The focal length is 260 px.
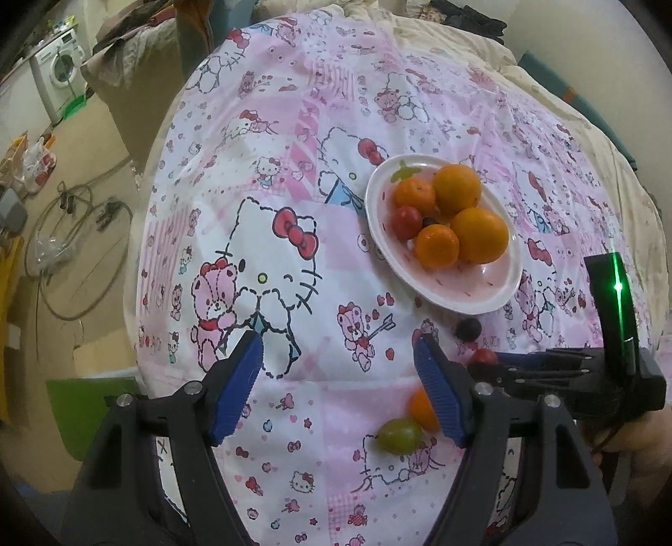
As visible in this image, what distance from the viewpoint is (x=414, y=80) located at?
0.409 m

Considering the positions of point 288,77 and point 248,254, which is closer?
point 248,254

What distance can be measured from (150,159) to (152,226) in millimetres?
98

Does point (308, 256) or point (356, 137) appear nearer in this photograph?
point (308, 256)

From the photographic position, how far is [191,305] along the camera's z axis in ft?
0.554

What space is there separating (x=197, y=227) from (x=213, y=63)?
0.819 feet

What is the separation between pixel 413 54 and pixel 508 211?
57.2 cm

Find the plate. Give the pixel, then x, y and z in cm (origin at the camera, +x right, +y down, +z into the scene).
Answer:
(462,304), at (11.2, 3.1, 21.2)

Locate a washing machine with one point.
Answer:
(60, 71)

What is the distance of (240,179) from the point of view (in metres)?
0.211

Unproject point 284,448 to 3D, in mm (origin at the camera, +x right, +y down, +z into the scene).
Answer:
(-35, 120, 142)

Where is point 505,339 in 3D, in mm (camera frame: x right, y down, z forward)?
(179, 74, 227)

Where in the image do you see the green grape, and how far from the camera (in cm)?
(399, 434), 15.2 cm

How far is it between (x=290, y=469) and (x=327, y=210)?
0.208m

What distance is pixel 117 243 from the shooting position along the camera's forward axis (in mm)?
652

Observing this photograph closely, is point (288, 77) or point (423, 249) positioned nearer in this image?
point (423, 249)

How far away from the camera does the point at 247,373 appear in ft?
0.309

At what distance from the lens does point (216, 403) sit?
0.218ft

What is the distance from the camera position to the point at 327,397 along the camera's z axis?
16.8 centimetres

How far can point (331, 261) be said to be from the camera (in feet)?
0.679
